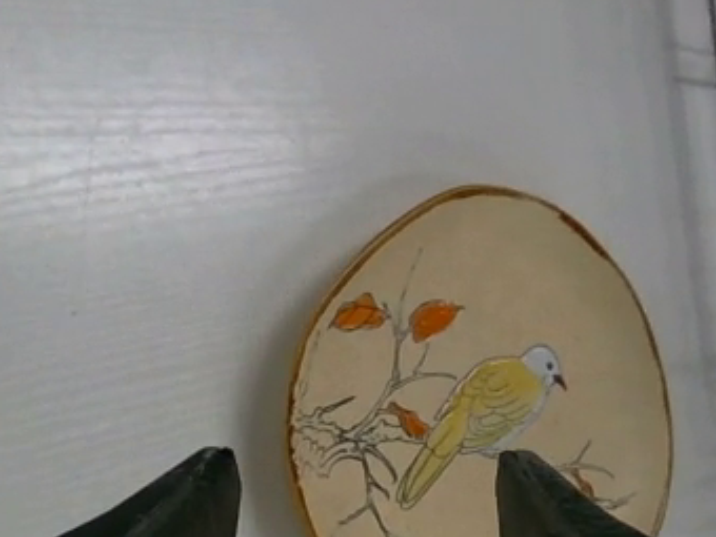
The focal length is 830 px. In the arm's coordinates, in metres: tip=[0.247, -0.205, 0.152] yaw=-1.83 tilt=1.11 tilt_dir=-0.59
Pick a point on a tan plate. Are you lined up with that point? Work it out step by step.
Tan plate: pixel (485, 304)
Going straight down, the gripper lands at: (133, 468)
Offset right in the image: about 0.143 m
Offset up in the image: about 0.069 m
Image right, in the arm's axes = (cos(yaw), sin(yaw)) = (cos(-1.83), sin(-1.83)) = (-0.256, -0.967)
Image up, in the arm's axes = (-sin(yaw), cos(yaw)) = (0.967, -0.256)
Move = offset right * image right + offset up * image up = 0.143 * (-0.256, -0.967) + 0.069 * (0.967, -0.256) = (0.030, -0.156) m
New position = tip + move = (0.247, -0.205) + (0.030, -0.156) = (0.277, -0.361) m
Length of the move = sqrt(0.030^2 + (-0.156)^2) = 0.159 m
Lined up (within 0.02 m)? 0.159 >= 0.02, so no
